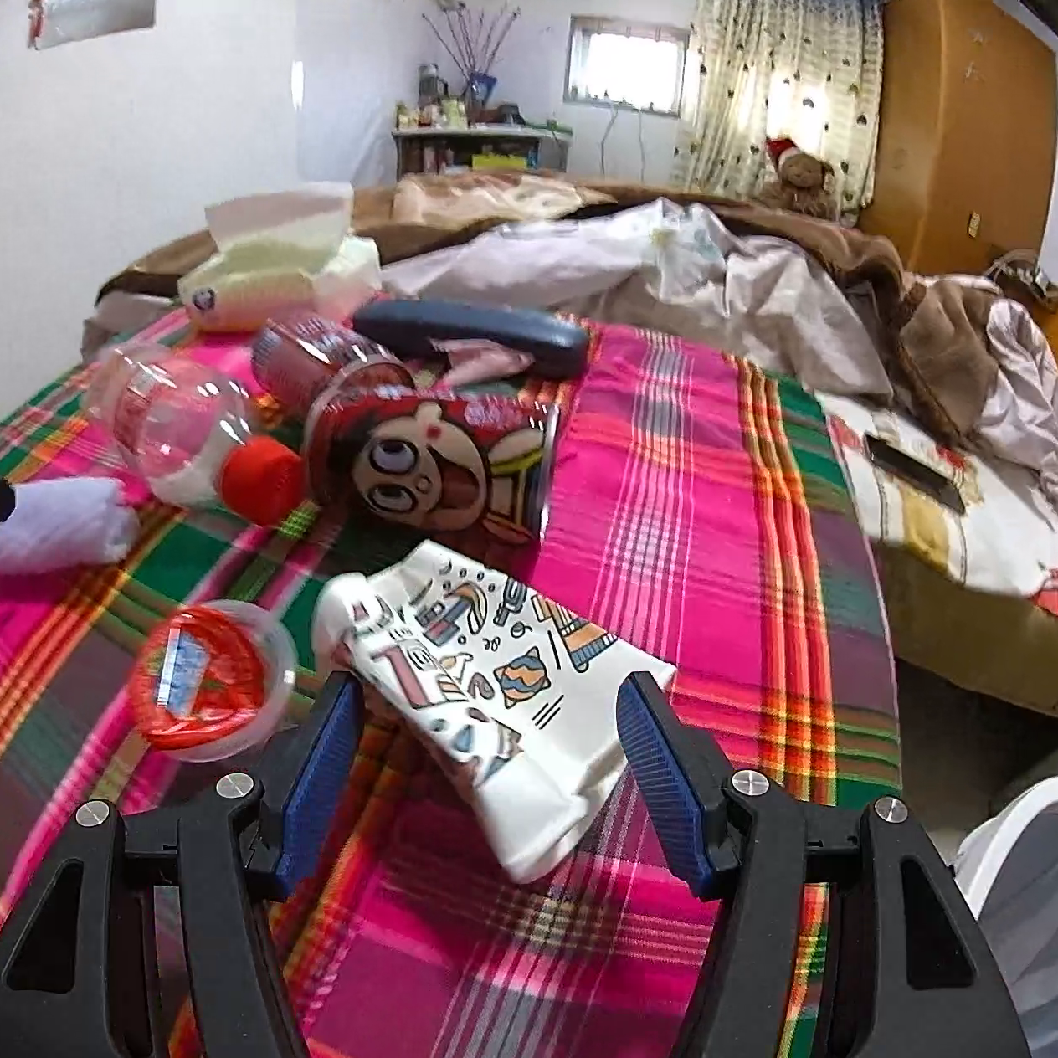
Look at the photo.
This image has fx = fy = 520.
> The red soda can at pixel (429, 459) width?
roughly 47 mm
> distance camera the phone at pixel (890, 459)
roughly 466 mm
> Where along the depth axis is the red soda can at pixel (429, 459), counting from the camera?
roughly 161 mm
